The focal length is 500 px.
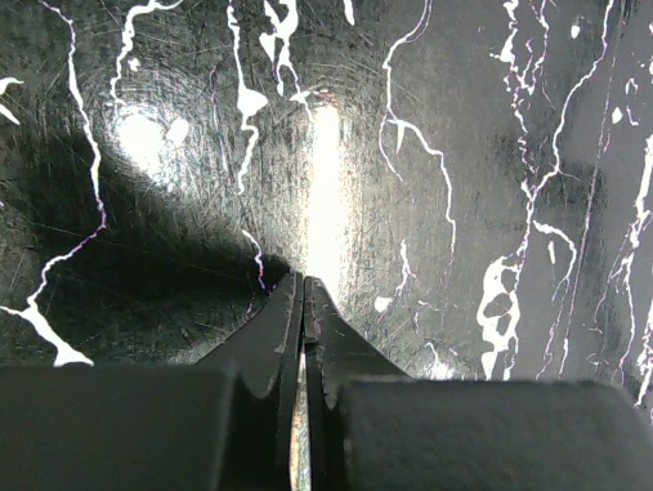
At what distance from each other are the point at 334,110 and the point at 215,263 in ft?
0.181

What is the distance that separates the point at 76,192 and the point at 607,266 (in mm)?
234

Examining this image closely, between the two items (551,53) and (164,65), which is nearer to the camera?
(164,65)

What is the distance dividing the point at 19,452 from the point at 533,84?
195mm

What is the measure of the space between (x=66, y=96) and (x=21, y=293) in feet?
0.154

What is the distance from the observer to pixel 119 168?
0.388 ft

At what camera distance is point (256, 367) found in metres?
0.085

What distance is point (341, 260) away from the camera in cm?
16.1

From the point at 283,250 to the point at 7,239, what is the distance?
0.232 ft

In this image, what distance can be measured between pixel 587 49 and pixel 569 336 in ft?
0.429

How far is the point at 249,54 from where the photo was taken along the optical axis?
0.127 meters

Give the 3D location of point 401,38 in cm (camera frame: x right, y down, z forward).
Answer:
(2.2, -6.2, 14.9)

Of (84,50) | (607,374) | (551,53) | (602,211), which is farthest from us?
(607,374)

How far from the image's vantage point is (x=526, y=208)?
20.1 centimetres

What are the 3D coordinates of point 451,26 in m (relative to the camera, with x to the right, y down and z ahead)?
(0.040, -0.070, 0.158)

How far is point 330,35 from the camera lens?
5.40 inches

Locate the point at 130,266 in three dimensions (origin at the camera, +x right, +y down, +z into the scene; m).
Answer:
(-0.050, 0.005, 0.126)

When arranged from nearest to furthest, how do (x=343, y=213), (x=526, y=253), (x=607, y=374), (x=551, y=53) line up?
(x=343, y=213) < (x=551, y=53) < (x=526, y=253) < (x=607, y=374)

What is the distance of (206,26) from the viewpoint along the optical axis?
0.119 m

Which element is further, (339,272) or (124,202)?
(339,272)

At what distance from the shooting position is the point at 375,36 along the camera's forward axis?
145 millimetres

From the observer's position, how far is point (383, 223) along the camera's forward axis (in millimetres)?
165

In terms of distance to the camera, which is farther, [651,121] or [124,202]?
[651,121]
